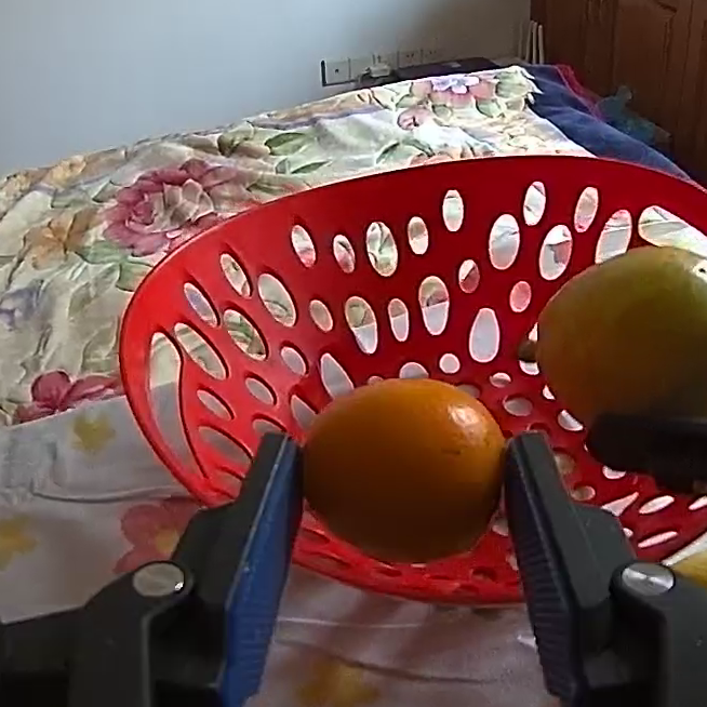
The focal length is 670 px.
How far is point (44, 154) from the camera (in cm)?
179.6
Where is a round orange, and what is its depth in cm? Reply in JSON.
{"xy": [403, 461], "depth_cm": 11.0}
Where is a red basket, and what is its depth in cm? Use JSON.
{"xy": [422, 270], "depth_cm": 33.4}
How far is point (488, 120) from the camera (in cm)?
124.6
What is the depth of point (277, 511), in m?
0.096
